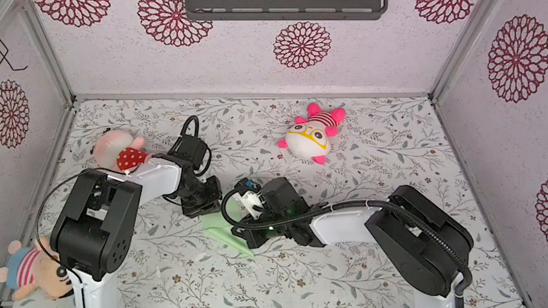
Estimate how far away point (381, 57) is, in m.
1.18
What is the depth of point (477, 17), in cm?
103.9
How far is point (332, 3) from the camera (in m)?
0.96
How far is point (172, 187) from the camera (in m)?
0.72
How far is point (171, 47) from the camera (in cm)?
113.9
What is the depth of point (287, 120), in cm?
117.8
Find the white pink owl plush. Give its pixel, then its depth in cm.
(309, 139), 103.0 cm
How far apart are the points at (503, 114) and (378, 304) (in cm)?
58.0
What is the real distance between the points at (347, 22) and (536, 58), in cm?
44.7
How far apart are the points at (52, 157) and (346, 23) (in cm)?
93.4
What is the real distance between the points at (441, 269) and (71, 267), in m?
0.50
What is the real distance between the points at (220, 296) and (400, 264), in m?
0.45
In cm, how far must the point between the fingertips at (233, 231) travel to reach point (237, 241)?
3.4
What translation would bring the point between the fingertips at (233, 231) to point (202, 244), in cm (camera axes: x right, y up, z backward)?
-7.3, -2.6, 1.8
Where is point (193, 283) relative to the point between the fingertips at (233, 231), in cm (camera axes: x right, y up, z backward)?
-8.8, -9.9, 7.5
